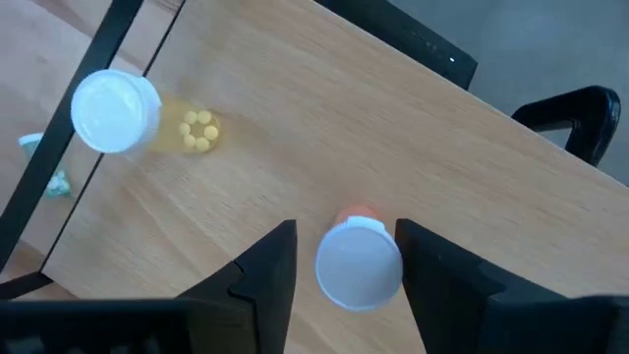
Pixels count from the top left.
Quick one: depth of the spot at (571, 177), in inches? 5.7 inches.
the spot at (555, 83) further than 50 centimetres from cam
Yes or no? Yes.
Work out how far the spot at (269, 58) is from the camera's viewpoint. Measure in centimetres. 15.5 centimetres.
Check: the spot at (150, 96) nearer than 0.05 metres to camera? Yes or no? No.
